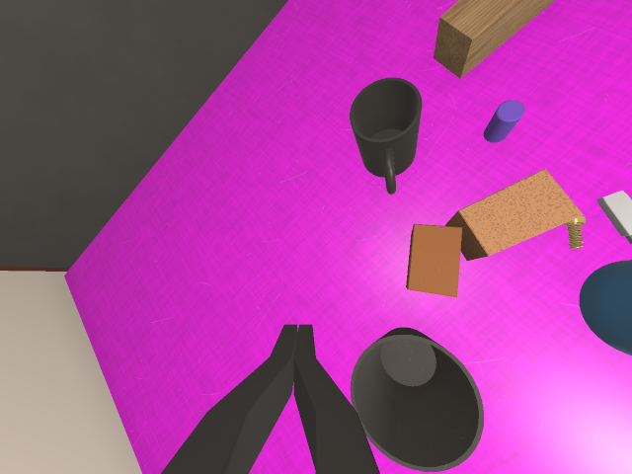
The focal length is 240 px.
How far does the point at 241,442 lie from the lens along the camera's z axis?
0.064 m

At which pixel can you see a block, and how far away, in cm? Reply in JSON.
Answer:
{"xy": [434, 260], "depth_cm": 22.4}

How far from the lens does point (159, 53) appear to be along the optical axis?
1.244 feet

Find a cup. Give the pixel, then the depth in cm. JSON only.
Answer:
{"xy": [417, 401], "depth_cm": 23.5}

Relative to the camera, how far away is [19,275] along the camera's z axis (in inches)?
17.12

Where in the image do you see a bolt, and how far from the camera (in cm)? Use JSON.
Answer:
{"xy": [575, 232], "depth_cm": 23.0}

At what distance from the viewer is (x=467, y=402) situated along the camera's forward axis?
0.588 feet

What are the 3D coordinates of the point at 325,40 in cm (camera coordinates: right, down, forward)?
(1.4, -30.1, 37.0)

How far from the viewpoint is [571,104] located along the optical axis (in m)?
0.255

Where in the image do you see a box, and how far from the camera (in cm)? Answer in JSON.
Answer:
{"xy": [513, 215], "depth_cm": 19.8}

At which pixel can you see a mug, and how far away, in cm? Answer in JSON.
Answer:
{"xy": [385, 120], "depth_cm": 29.6}

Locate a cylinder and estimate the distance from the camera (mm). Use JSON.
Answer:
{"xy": [504, 120], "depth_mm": 237}

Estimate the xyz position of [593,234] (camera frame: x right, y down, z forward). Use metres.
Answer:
(0.269, -0.002, 0.233)

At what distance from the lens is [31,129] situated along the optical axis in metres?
0.345

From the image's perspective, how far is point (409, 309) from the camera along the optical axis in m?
0.276

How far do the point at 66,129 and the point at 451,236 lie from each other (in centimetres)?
55.4

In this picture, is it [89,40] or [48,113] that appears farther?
[48,113]

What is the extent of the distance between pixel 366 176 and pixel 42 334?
0.574 metres

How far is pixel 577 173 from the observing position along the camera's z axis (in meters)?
0.245

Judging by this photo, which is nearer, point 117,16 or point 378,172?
point 378,172

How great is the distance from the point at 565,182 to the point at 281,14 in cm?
47.6

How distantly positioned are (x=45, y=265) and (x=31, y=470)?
1.214 ft

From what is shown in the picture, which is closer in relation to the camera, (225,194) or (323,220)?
(323,220)
